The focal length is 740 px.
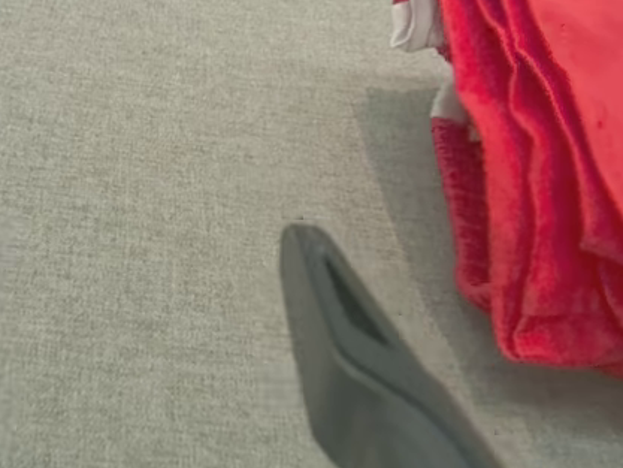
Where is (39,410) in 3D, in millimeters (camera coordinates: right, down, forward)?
(-60, 40, 159)

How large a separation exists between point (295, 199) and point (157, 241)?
47 millimetres

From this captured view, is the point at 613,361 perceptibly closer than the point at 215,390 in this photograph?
No

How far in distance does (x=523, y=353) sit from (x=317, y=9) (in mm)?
177

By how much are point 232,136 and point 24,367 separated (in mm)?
105

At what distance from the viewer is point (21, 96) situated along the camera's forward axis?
0.725ft

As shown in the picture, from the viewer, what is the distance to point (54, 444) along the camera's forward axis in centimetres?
15.5

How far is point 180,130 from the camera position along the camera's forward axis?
0.759ft

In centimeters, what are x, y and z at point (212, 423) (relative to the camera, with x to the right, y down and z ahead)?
(-2.3, 4.4, 17.1)

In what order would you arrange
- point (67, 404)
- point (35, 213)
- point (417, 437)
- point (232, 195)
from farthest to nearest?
point (232, 195) > point (35, 213) > point (67, 404) > point (417, 437)

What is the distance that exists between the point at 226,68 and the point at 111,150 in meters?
0.064

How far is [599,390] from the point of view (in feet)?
0.701

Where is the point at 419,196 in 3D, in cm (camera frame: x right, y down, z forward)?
(3.1, -1.2, 24.2)

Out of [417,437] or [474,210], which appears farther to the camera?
[474,210]

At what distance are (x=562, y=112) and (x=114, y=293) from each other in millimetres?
118

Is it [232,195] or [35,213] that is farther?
[232,195]

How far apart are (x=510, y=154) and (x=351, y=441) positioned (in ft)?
0.402

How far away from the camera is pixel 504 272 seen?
191 millimetres

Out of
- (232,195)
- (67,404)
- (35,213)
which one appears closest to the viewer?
(67,404)

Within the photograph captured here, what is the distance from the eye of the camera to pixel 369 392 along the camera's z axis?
0.285 ft

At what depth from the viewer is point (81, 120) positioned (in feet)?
0.726

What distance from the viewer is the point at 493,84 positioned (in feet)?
0.675

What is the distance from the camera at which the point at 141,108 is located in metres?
0.233
